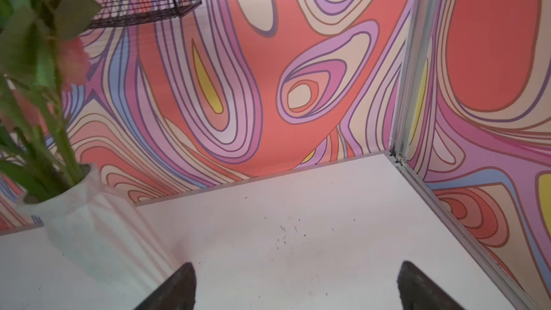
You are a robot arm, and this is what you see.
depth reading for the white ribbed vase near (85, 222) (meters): 0.241
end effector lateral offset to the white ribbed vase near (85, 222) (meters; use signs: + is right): -0.238
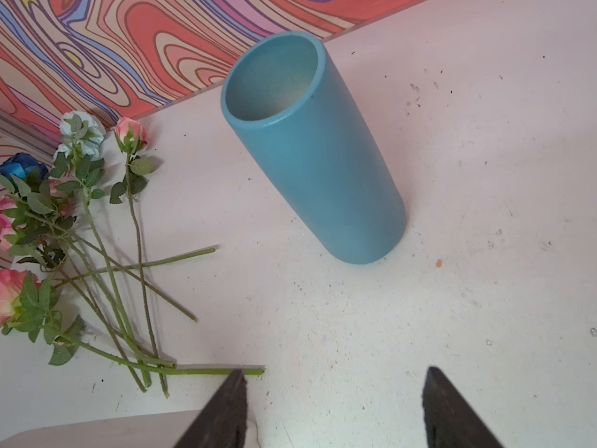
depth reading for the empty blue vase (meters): 0.202
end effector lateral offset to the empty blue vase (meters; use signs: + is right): -0.009
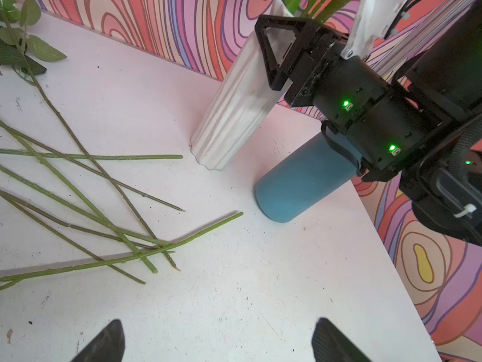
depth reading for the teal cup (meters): 0.381
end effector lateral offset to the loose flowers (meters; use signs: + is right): -0.181
